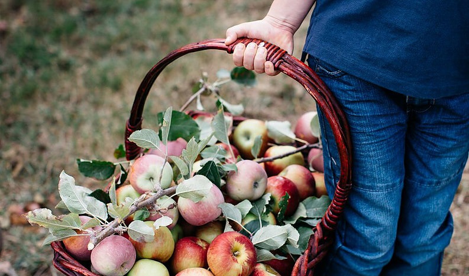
- Edge to edge, how wide is the green apple located at (x=149, y=173)? Measure in cm. A rough figure will do.
- 7cm
- What gripper opening do I need for the red and yellow apple located at (x=155, y=245)? Measure in cm. A rough figure will do.
- 7cm
- How far is it from the red and yellow apple located at (x=155, y=245) over to the green apple located at (x=149, y=173)? Measure in cm. A rough figure will do.
- 13cm
